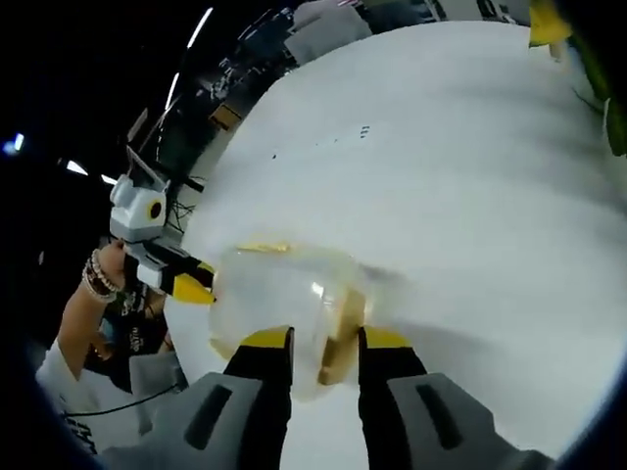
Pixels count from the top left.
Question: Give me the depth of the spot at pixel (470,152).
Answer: 16.3 centimeters

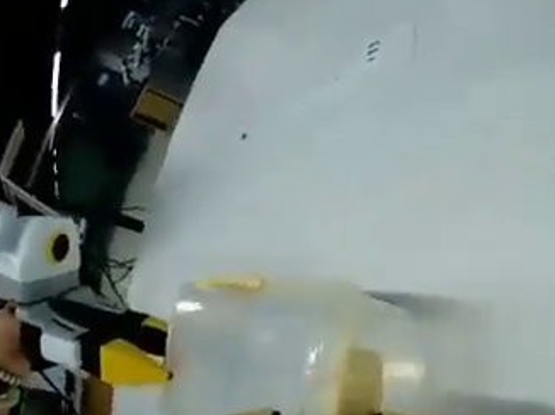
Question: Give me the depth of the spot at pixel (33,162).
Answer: 491.3 centimeters

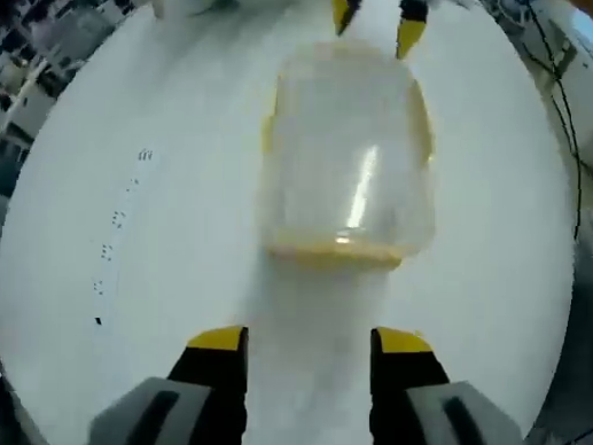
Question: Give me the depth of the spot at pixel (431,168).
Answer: 21.4 centimeters

